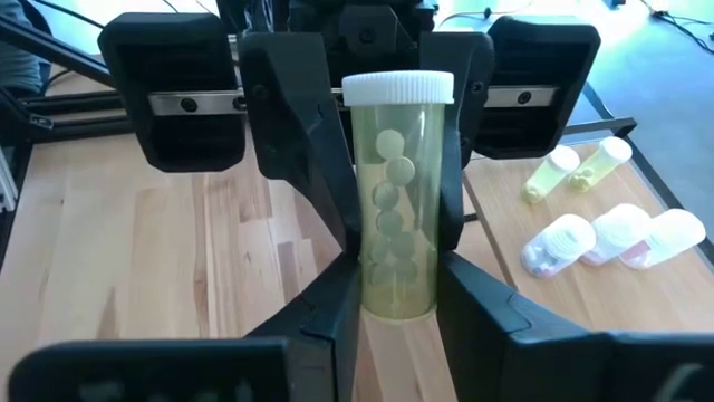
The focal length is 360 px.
Question: Give the true size of the cap near x=417, y=87 along its longest axis. Answer in m. Roughly is fine.
Answer: About 0.03 metres

Question: Distance, the yellow-green medicine bottle near x=561, y=162 to the white-capped bottle near x=620, y=227, in m? Roughly is fine.
Answer: About 0.07 metres

Question: Where along the depth axis is the white-capped bottle near x=620, y=227, counting from the camera, in m? Roughly is fine.
Answer: About 0.29 metres

Question: For this image, determine the depth of the yellow-green medicine bottle near x=561, y=162. Answer in m. Roughly is fine.
Answer: About 0.31 metres

